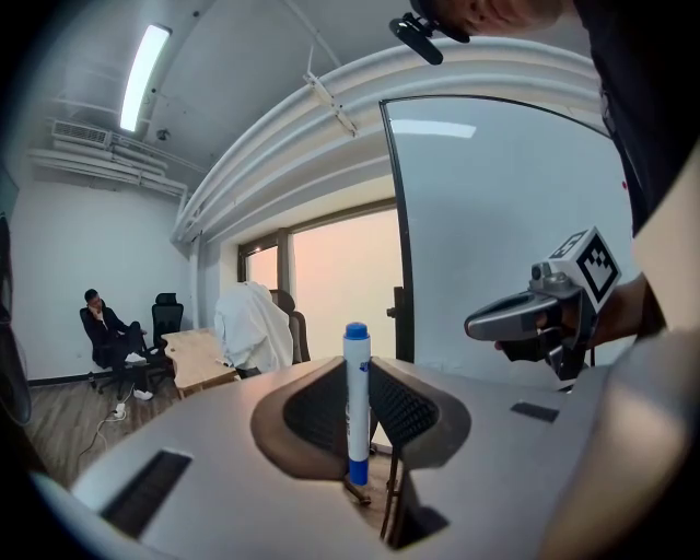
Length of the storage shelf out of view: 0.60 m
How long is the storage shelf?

0.60 m

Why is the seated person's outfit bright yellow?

It isn't; the outfit is dark.

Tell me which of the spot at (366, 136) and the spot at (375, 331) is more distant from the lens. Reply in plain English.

Of the spot at (366, 136) and the spot at (375, 331), the more remote from the camera is the spot at (375, 331).

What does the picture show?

A gripper holds a white and blue marker upright in an office-like room, with a second handheld gripper device on the right and a seated person in the background.

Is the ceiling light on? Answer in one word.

Yes

